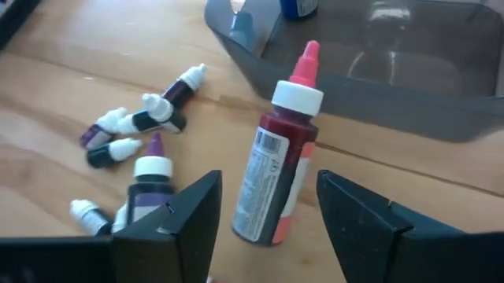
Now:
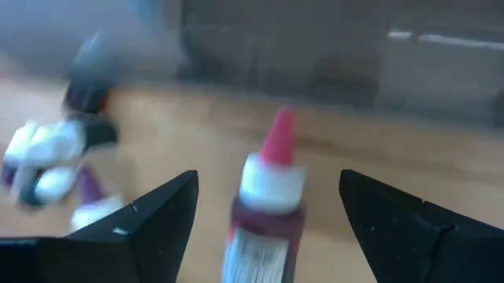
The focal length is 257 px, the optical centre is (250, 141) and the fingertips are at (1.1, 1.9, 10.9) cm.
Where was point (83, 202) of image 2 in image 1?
[147, 155]
